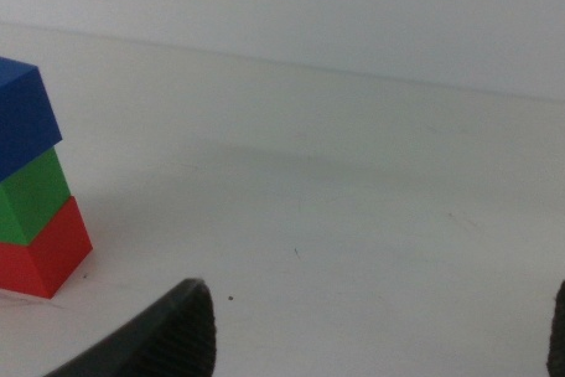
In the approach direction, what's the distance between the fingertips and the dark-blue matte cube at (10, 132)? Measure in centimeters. around 20.8 cm
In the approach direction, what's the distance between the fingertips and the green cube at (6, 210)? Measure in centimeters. around 20.2 cm
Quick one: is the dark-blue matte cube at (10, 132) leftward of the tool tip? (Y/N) Y
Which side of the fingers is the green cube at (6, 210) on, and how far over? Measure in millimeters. 213 mm to the left
